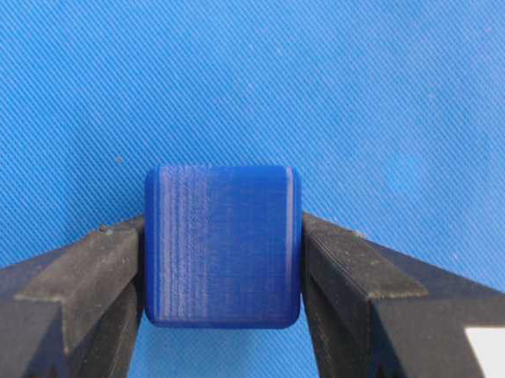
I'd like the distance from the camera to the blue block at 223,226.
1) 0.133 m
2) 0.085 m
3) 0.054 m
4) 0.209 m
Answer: 1
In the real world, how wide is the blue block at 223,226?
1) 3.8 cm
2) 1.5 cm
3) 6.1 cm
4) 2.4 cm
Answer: 1
